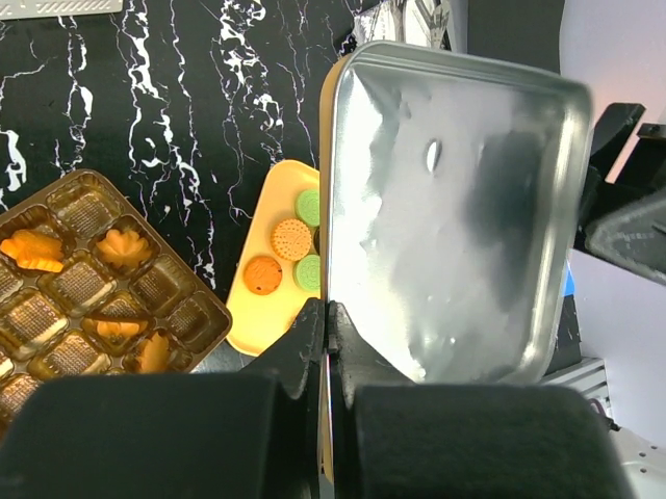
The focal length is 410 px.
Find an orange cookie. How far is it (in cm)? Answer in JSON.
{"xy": [289, 238], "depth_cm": 44.9}
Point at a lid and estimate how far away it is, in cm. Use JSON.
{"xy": [454, 155], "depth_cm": 18.2}
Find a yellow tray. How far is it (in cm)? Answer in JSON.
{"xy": [262, 317], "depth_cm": 43.2}
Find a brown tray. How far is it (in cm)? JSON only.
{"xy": [49, 311], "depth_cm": 32.8}
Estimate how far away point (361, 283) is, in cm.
16.5
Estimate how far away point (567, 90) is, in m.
0.212
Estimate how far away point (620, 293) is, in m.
0.737
